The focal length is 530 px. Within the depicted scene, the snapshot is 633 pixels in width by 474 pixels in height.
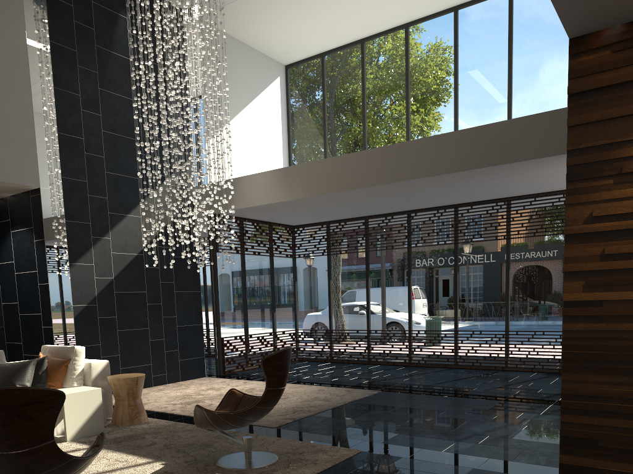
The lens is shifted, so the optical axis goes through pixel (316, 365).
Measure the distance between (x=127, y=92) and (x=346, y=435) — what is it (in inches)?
242

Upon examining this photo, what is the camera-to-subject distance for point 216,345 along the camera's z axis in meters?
9.40

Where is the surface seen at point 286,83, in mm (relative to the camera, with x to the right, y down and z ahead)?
(-599, -5642, 10653)

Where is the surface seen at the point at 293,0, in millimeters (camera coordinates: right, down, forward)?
(-363, -5707, 8346)

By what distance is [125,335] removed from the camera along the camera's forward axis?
310 inches

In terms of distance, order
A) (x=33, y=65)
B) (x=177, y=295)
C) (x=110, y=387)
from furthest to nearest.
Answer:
(x=177, y=295), (x=33, y=65), (x=110, y=387)

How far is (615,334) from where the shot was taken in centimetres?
330

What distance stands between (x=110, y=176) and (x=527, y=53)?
6514 millimetres

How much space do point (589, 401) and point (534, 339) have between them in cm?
548

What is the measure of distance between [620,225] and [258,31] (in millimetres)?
8313

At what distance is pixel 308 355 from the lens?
36.3 ft

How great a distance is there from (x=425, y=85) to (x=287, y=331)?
5156 mm

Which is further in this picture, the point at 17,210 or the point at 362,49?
the point at 362,49

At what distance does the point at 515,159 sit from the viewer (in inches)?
246

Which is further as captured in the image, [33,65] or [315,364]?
[315,364]

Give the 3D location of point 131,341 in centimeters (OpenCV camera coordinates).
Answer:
(-276, -35, 796)

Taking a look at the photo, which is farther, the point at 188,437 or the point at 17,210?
the point at 17,210

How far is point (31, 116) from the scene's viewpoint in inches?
261

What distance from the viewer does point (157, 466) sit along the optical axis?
4.19 metres

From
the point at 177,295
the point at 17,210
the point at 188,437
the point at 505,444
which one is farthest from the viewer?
the point at 177,295

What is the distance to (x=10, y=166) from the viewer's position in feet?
21.1

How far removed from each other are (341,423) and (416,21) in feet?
24.5

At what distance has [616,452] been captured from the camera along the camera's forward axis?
11.0ft
